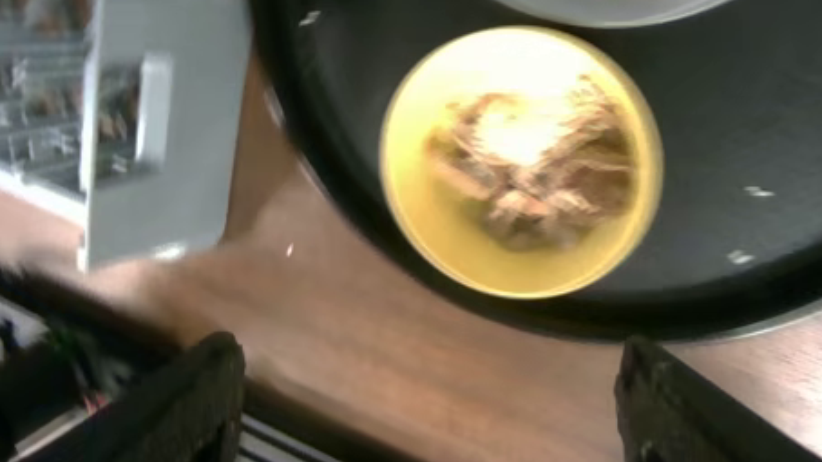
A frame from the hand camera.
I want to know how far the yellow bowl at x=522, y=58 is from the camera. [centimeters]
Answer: ~27.0 centimeters
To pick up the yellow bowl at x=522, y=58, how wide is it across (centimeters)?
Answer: ~12.4 centimeters
